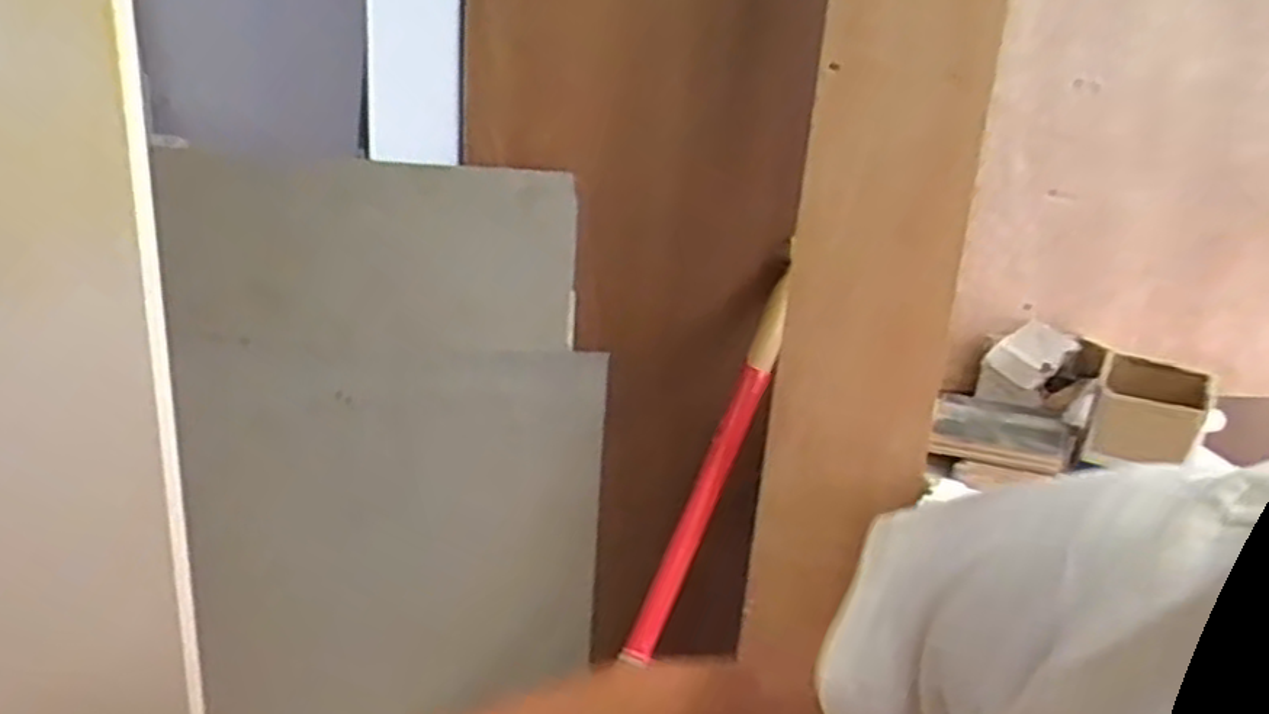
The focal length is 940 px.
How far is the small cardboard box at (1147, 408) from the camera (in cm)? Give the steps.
Opposite edges: (1092, 404), (1204, 432)
Physical size ≈ 10.7 cm
Size in the image = sqrt((1204 - 1092)^2 + (432 - 404)^2) = 115 px
Distance = focal length * physical size / size in the image = 940 * 10.7 / 115 = 87.5 cm
